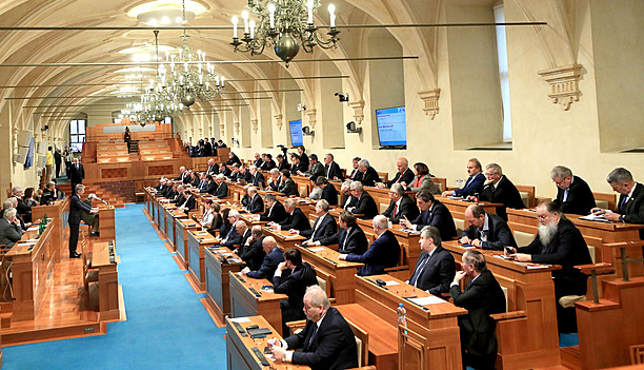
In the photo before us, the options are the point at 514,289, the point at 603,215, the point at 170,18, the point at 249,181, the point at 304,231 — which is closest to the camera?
the point at 514,289

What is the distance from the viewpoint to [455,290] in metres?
4.60

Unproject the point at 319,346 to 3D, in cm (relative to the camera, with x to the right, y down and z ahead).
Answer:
(-2, 114, 392)

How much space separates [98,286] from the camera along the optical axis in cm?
772

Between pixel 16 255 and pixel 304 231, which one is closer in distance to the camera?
pixel 16 255

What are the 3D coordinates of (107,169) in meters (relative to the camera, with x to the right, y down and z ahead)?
(-9.37, -0.69, 24.16)

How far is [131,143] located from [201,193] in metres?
12.7

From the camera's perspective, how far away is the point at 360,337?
13.6 ft

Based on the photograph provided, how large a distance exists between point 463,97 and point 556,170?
16.3ft

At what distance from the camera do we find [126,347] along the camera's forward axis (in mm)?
6492

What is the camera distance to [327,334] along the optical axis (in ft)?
12.9

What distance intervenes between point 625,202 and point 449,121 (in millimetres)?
5697

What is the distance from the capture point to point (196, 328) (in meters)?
7.07

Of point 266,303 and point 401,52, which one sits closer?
point 266,303

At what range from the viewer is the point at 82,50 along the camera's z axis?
55.5ft

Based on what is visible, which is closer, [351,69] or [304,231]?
[304,231]

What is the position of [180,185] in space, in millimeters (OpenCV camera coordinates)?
(-4836, 0, 18869)

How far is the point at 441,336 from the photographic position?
399 cm

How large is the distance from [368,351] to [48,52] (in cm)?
1338

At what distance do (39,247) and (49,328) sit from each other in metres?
1.98

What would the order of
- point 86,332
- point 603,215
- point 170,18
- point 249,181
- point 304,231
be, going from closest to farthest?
point 603,215
point 86,332
point 304,231
point 170,18
point 249,181

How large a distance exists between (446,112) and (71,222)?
8168 mm

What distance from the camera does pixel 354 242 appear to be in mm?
6758
